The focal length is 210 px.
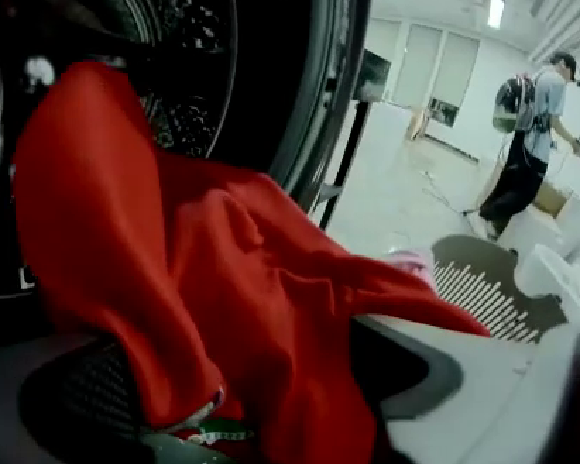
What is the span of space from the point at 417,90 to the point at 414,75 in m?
0.36

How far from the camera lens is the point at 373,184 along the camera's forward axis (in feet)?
6.03

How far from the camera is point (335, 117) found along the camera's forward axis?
21.5 centimetres

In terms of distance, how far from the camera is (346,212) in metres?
1.42

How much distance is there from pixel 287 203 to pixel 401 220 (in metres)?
1.55

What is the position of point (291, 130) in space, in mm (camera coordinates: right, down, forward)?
(3, -86, 168)

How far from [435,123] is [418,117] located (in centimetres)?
78.1

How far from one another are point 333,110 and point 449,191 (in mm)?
2583

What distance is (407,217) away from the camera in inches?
59.86

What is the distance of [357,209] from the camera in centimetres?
147.5

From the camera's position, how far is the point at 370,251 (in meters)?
1.16

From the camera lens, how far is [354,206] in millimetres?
1494

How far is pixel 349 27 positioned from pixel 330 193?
2.331ft

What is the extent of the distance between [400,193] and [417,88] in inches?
161.49

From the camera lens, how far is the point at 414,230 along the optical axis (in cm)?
140.7

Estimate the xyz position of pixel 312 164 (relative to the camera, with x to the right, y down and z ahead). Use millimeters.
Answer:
(26, -75, 230)

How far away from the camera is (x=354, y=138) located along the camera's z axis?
76.4 cm

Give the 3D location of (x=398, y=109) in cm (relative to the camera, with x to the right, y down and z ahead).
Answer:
(146.2, -156.6, 242.2)
